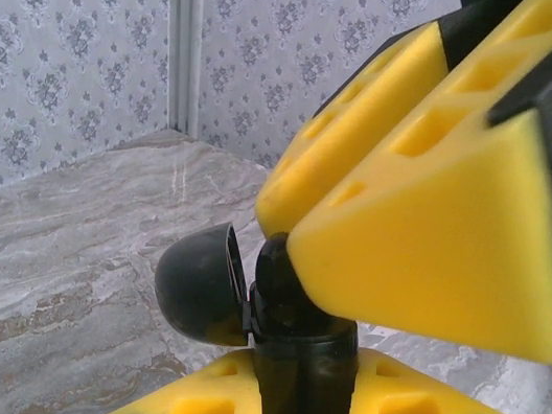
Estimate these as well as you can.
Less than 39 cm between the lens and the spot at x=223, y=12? nope
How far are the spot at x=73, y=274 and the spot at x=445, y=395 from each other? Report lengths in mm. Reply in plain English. Between the spot at x=73, y=274 and the spot at x=445, y=395, the distance is 436 mm.
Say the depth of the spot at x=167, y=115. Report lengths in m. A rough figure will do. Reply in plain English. The estimated depth of the spot at x=167, y=115 from the camera is 0.82 m.
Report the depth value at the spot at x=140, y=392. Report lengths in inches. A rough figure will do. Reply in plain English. In this image, the depth of the spot at x=140, y=392 is roughly 13 in.
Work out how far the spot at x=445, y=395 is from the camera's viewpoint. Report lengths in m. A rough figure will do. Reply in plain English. The spot at x=445, y=395 appears at a camera distance of 0.07 m.
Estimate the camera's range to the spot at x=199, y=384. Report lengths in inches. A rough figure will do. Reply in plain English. From where the picture was taken, the spot at x=199, y=384 is about 3 in away.
